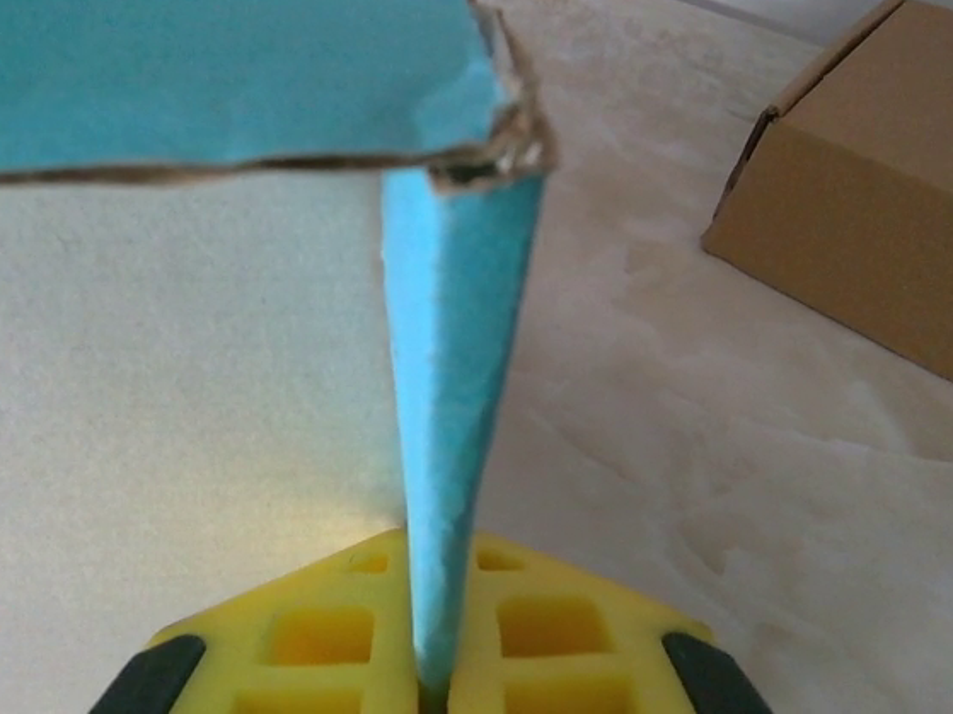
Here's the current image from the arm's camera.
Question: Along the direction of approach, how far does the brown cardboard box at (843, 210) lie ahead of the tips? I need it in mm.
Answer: 124

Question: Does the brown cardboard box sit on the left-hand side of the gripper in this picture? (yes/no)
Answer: no

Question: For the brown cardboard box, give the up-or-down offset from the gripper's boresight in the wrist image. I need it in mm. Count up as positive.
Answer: 13

